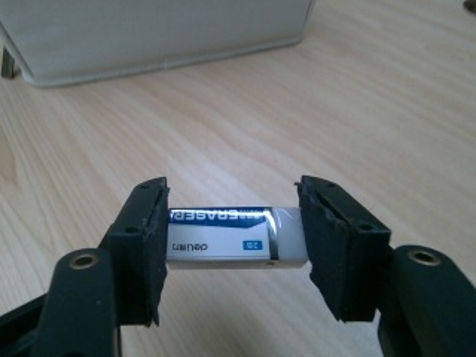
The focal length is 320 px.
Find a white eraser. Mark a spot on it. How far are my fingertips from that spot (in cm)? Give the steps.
Where the fingertips would meet: pixel (233, 197), depth ≈ 11.2 cm
White eraser: pixel (231, 240), depth ≈ 9.5 cm
Forward = object depth - fingertip depth = 9.5 - 11.2 = -1.7 cm
Right of the fingertips ≈ -0.2 cm
Down from the fingertips ≈ 1.2 cm
Distance = sqrt(forward^2 + right^2 + down^2) = sqrt((-1.7)^2 + (-0.2)^2 + 1.2^2) = 2.1 cm
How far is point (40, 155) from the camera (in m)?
0.184
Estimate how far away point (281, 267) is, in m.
0.095
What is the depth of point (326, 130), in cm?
19.5
